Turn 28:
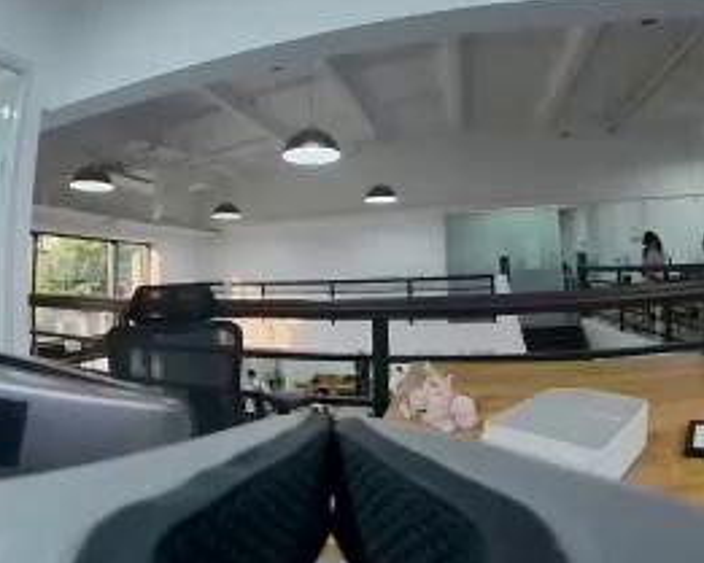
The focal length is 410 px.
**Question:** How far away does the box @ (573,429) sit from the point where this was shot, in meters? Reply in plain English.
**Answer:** That's 0.65 metres.

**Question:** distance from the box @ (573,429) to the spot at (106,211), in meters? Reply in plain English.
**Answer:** I get 5.94 metres.

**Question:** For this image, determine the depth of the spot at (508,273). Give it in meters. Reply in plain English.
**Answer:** About 5.61 metres.

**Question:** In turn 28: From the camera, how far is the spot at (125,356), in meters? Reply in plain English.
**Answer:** Approximately 1.47 metres.

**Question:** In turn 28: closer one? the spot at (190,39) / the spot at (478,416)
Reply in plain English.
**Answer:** The spot at (478,416) sits closer.

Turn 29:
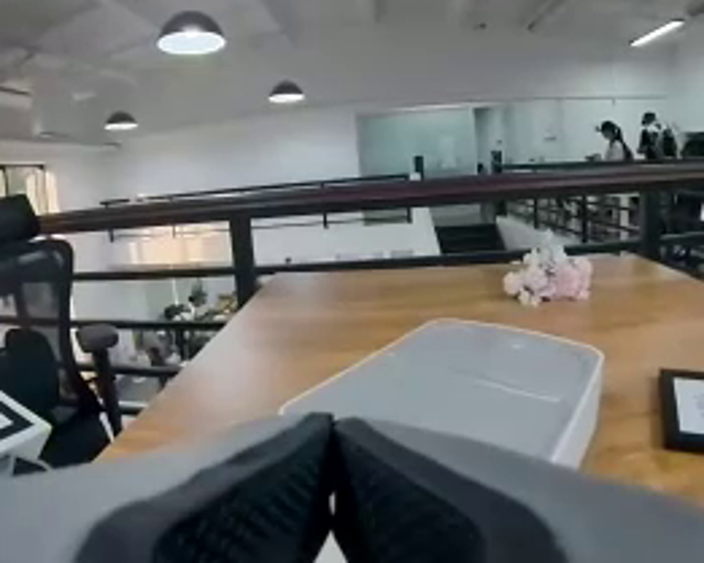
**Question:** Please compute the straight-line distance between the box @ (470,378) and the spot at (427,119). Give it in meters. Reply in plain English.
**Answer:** approx 5.16 metres

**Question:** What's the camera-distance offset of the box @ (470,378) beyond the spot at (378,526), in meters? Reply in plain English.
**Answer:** Just about 0.30 metres.

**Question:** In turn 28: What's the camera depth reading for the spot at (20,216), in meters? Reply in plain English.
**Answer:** Roughly 2.09 metres.

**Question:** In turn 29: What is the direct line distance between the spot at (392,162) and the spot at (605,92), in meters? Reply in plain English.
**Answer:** Close to 3.05 metres.

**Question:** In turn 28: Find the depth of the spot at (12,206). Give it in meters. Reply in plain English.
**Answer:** Close to 2.02 metres.

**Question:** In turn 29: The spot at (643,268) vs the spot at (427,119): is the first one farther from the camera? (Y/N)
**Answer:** N

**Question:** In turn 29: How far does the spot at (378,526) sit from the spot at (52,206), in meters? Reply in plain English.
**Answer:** The distance is about 6.43 metres.

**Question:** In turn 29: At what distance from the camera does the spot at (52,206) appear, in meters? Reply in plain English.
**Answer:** It's 4.83 metres away.

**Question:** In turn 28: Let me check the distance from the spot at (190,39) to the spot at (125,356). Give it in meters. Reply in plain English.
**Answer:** My estimate is 1.68 metres.

